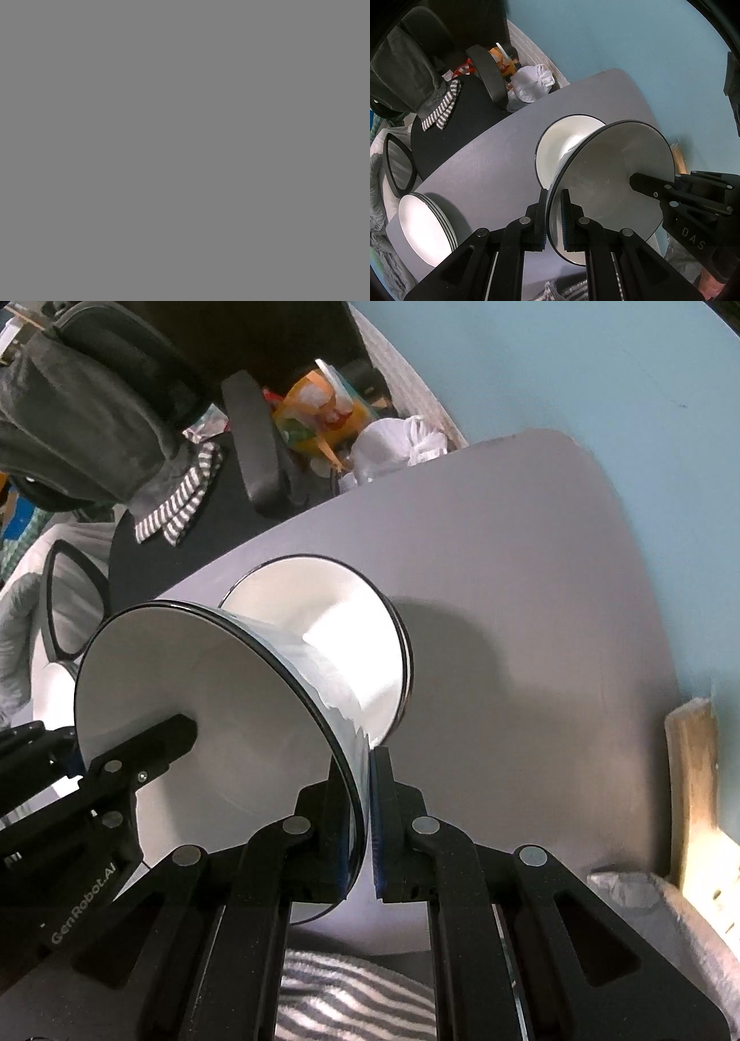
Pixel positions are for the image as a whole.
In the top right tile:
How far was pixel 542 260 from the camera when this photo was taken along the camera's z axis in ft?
0.742

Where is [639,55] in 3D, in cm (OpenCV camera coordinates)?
(16.6, -20.9, 20.7)

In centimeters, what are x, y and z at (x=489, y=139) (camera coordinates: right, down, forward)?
(-12.3, -2.8, 22.3)

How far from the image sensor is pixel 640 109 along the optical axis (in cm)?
26.8

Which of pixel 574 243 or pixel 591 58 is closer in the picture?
pixel 574 243

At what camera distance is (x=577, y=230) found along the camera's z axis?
0.073 metres

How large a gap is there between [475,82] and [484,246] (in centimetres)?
57.5

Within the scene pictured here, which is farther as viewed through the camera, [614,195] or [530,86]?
[530,86]

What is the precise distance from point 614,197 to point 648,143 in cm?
6.6

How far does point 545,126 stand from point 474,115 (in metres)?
0.349

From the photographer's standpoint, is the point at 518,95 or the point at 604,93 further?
the point at 518,95

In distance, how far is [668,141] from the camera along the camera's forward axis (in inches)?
10.70

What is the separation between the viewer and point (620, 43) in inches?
8.64

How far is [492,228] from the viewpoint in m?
0.216

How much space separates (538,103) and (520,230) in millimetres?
217

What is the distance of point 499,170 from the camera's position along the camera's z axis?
0.735 ft

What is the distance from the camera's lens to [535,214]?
0.275 ft

